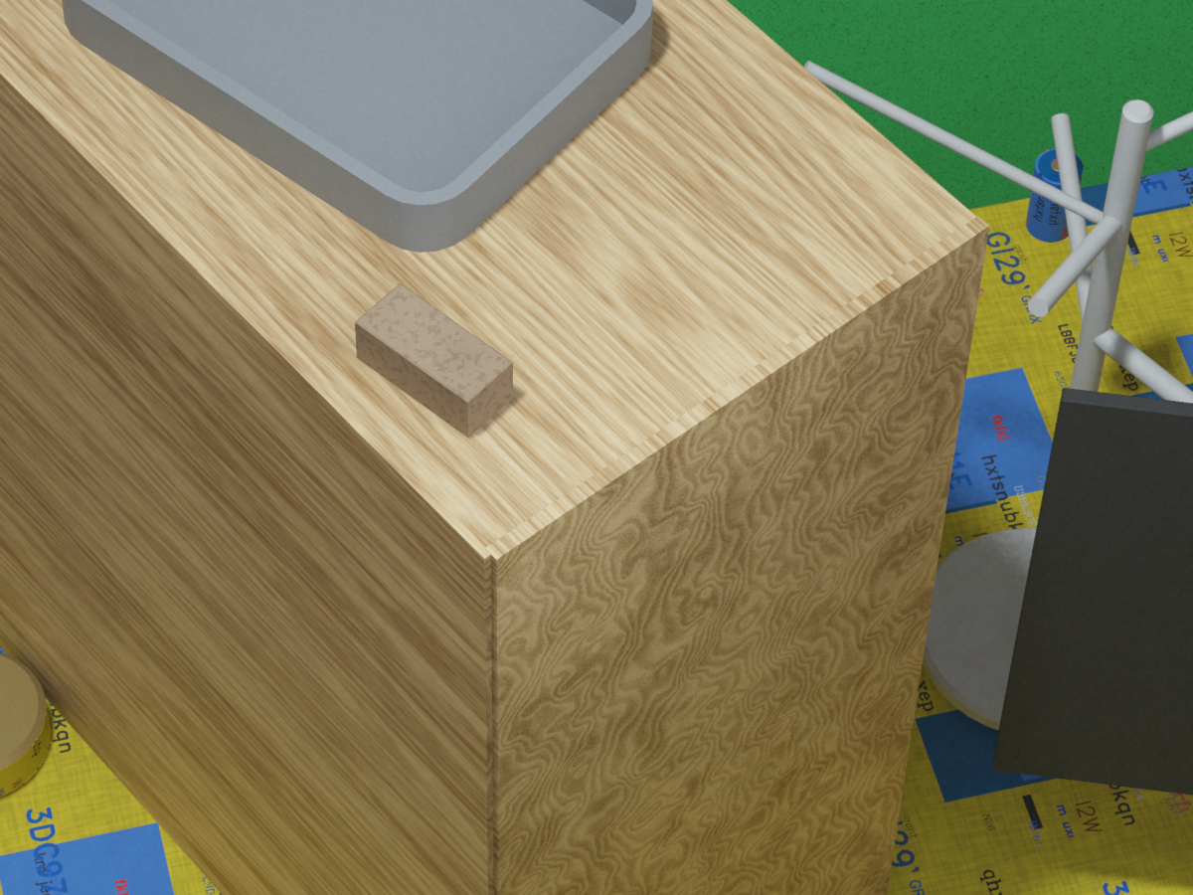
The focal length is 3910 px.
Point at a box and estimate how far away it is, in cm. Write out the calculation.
Location: (433, 360)
Endpoints: (367, 312), (500, 407)
Apparent size = √((500 − 367)² + (407 − 312)²) = 163 px
True size ≈ 6.8 cm
Distance = focal length × true size ÷ apparent size = 3910 × 6.8 ÷ 163 = 163.1 cm
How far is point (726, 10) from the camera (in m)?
1.766
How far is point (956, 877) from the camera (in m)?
2.180
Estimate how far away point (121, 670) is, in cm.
208.7
